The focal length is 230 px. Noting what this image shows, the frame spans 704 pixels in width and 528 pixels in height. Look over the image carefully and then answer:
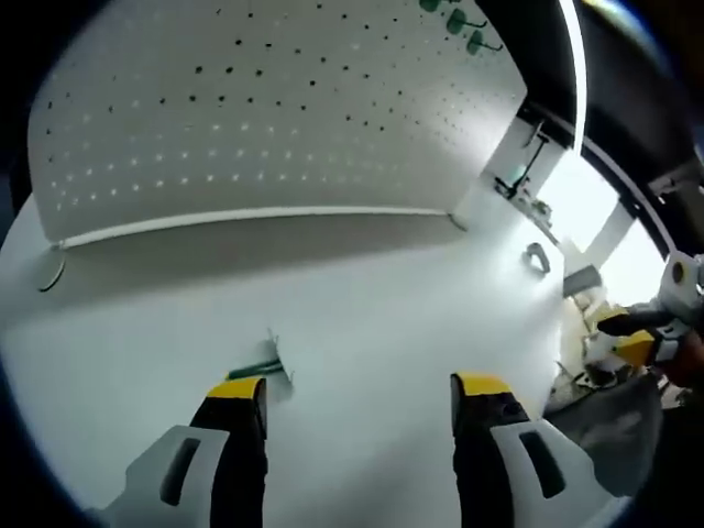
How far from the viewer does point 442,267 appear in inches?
12.47

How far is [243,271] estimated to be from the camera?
0.185m

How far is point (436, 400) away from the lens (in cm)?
16.4

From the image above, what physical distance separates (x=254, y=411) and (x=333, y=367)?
0.089 meters

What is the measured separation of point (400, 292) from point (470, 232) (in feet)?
1.101

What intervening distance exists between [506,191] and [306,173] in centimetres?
216.5

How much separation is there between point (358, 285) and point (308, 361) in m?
0.095

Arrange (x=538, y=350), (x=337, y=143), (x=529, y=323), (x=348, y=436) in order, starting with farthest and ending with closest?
(x=529, y=323) → (x=538, y=350) → (x=337, y=143) → (x=348, y=436)

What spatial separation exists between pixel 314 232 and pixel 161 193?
17.3 centimetres

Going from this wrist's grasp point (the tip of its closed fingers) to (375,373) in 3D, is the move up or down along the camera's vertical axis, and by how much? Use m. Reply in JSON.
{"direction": "down", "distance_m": 0.030}

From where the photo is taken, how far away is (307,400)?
5.25 inches

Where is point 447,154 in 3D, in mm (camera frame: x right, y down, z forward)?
(151, -188, 332)

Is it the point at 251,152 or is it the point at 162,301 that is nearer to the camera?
the point at 162,301

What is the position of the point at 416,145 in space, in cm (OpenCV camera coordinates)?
(8.4, -17.1, 28.5)

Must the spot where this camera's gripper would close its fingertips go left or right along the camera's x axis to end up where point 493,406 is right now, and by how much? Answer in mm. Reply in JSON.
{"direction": "right", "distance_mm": 57}

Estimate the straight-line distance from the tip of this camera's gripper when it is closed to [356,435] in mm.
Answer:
60

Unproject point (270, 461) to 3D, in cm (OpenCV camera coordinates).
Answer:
(-5.0, 11.2, 9.5)

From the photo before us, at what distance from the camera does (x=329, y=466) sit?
0.105m

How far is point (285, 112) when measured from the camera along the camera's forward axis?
0.169 metres

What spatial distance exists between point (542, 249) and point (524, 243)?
0.107 m

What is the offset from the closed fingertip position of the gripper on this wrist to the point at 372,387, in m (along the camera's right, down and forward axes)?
(0.015, 0.037, 0.032)

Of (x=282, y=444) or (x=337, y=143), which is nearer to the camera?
(x=282, y=444)

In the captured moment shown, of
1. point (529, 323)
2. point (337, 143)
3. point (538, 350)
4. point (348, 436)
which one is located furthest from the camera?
point (529, 323)

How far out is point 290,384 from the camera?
0.137 m

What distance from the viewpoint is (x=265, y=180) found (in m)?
0.215

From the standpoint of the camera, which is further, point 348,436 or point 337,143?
point 337,143

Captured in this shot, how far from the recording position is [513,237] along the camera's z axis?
2.230 feet
